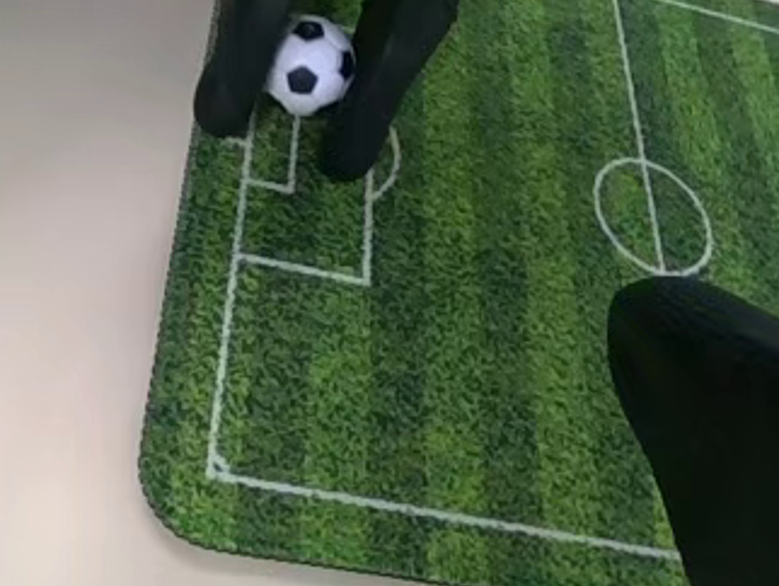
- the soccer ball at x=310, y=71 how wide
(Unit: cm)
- 1.7cm
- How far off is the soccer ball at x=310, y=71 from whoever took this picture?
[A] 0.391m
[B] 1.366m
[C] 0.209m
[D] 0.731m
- [C]
